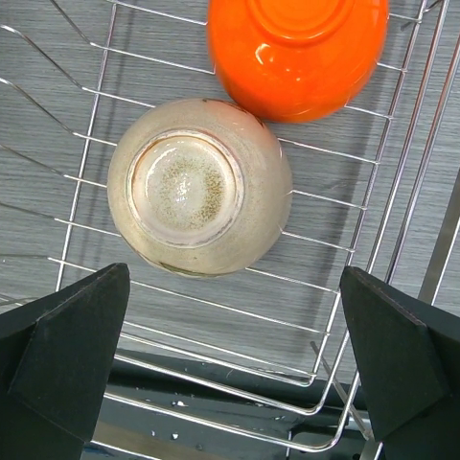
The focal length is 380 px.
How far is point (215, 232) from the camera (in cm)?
19.0
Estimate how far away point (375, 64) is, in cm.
21.7
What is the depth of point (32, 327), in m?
0.082
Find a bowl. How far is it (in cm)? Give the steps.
Pixel: (198, 186)
Endpoints: (199, 99), (199, 276)
Apparent span = 276 - 99 = 177 px
True span: about 9.6 cm
Distance = focal length * true span / apparent span = 380 * 9.6 / 177 = 20.6 cm
